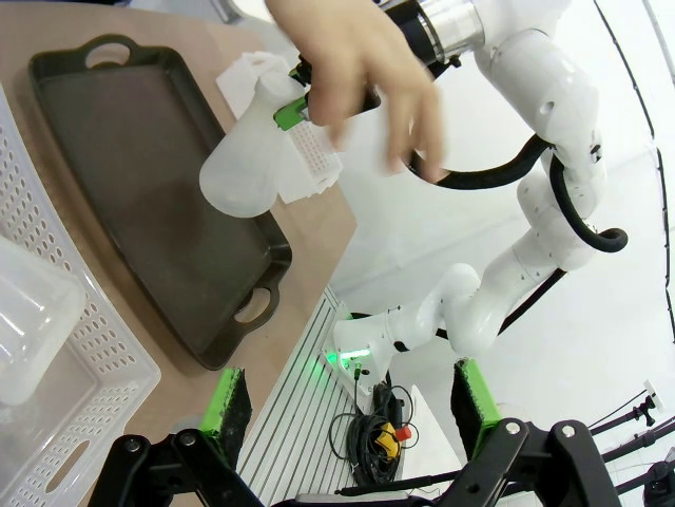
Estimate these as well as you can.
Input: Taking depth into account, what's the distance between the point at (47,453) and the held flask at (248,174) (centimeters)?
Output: 33.1 centimeters.
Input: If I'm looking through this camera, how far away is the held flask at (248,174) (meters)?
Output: 0.400 meters.
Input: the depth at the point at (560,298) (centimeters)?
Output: 144.9 centimeters.
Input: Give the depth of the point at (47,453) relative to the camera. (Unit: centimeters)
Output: 19.5 centimeters.
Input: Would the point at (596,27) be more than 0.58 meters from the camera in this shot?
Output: Yes.
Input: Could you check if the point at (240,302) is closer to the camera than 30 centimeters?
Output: No.
